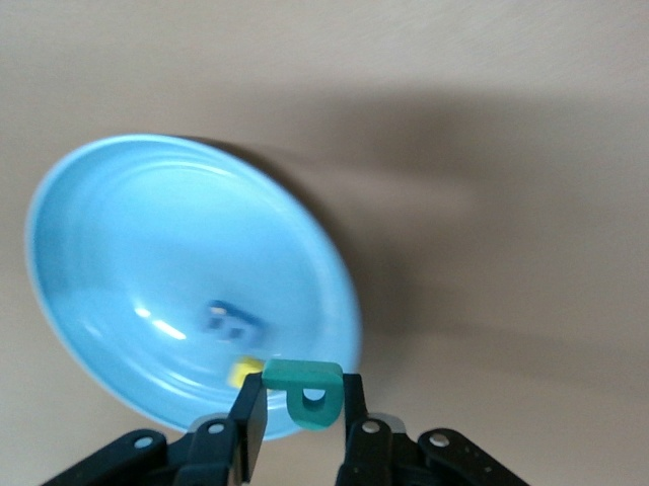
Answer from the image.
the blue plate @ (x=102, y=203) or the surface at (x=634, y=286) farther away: the blue plate @ (x=102, y=203)
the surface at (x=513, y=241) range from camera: 188 millimeters
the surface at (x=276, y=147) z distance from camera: 195 millimeters
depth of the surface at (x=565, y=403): 219 millimeters
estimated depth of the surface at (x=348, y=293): 192 millimeters
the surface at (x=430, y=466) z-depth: 104 millimeters
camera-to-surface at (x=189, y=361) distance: 263 millimeters
